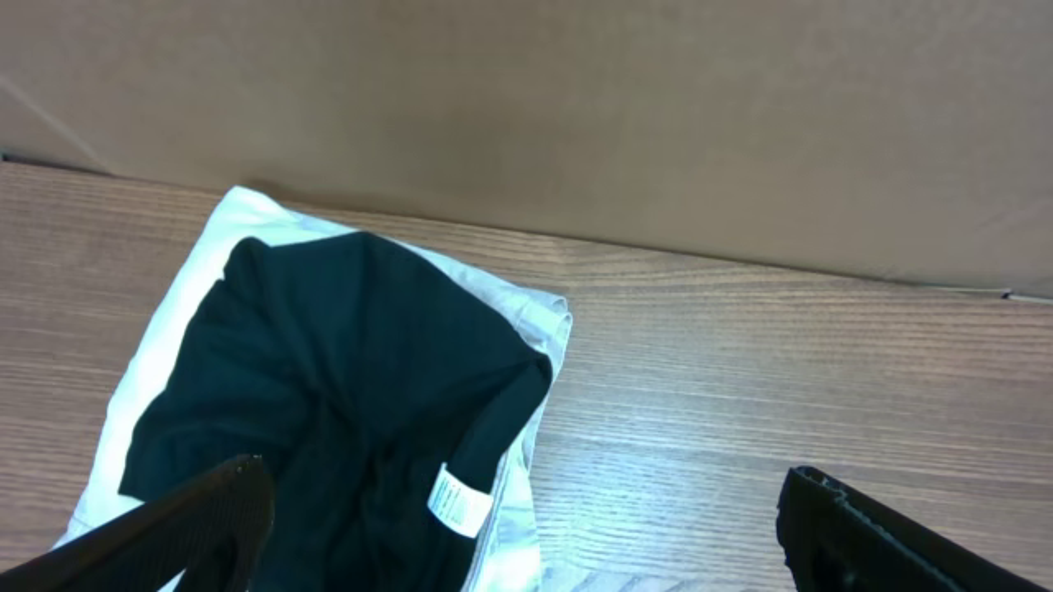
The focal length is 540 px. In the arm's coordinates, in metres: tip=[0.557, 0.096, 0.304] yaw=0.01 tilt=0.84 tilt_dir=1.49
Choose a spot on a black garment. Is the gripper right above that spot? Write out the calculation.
Black garment: at (356, 375)
Going straight down, the gripper lands at: (483, 501)
Gap right in the image ≈ -0.076 m
Gap up in the image ≈ 0.067 m
Image right, in the arm's axes = (cos(yaw), sin(yaw)) = (cos(0.01), sin(0.01)) = (1.000, 0.010)
Image up, in the arm's axes = (-sin(yaw), cos(yaw)) = (-0.010, 1.000)
Move = gap right × image right + gap up × image up = -0.076 × (1.000, 0.010) + 0.067 × (-0.010, 1.000) = (-0.077, 0.066) m
Target = tip + move = (0.557, 0.096) + (-0.077, 0.066) = (0.480, 0.162) m
Length of the move = √((-0.077)² + 0.066²) = 0.101 m
Lined up (within 0.02 m)? 0.101 ≥ 0.02, so no
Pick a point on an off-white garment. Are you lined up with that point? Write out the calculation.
Off-white garment: at (247, 216)
Going straight down, the gripper lands at: (483, 501)
Gap right in the image ≈ -0.174 m
Gap up in the image ≈ 0.187 m
Image right, in the arm's axes = (cos(yaw), sin(yaw)) = (cos(0.01), sin(0.01)) = (1.000, 0.010)
Image up, in the arm's axes = (-sin(yaw), cos(yaw)) = (-0.010, 1.000)
Move = gap right × image right + gap up × image up = -0.174 × (1.000, 0.010) + 0.187 × (-0.010, 1.000) = (-0.176, 0.185) m
Target = tip + move = (0.557, 0.096) + (-0.176, 0.185) = (0.381, 0.281) m
Length of the move = √((-0.176)² + 0.185²) = 0.255 m
Lined up (within 0.02 m)? 0.255 ≥ 0.02, so no
